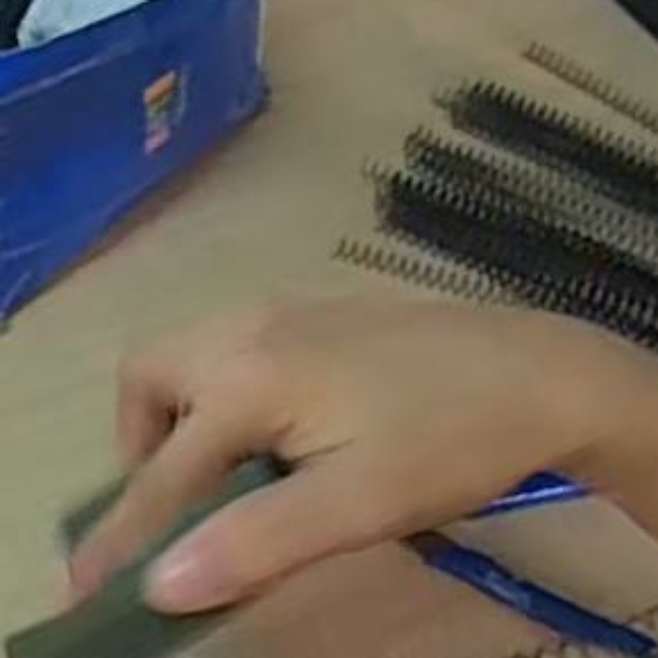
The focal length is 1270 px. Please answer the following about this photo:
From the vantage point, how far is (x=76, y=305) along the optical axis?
0.622 m

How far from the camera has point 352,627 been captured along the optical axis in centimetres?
52.0

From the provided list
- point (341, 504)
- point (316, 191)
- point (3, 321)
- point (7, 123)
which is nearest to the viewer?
point (341, 504)

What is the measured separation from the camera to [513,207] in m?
0.678

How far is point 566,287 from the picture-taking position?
64.3 centimetres

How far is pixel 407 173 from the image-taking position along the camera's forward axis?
68.6 centimetres

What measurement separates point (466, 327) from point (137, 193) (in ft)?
1.034

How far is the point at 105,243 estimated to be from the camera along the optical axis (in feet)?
2.089

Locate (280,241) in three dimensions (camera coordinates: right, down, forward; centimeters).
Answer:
(-2.5, -4.5, 65.3)

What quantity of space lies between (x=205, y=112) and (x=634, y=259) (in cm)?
23.3

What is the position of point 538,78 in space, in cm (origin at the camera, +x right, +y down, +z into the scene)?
(12.2, -14.6, 74.9)

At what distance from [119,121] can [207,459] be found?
277 mm

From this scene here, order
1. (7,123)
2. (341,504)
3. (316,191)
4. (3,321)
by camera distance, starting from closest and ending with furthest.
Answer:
(341,504) → (7,123) → (3,321) → (316,191)

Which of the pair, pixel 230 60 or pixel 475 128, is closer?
pixel 230 60

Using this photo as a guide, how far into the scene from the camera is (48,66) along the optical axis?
0.509m

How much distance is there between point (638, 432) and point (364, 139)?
1.271 ft

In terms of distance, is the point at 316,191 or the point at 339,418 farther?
the point at 316,191

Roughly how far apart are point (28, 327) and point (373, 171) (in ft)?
0.664

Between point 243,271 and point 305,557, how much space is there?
1.182ft

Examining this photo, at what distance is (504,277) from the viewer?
64.2 cm

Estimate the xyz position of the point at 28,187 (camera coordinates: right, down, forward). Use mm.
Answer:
(-131, -62, 547)

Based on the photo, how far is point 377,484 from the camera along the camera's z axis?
301 mm
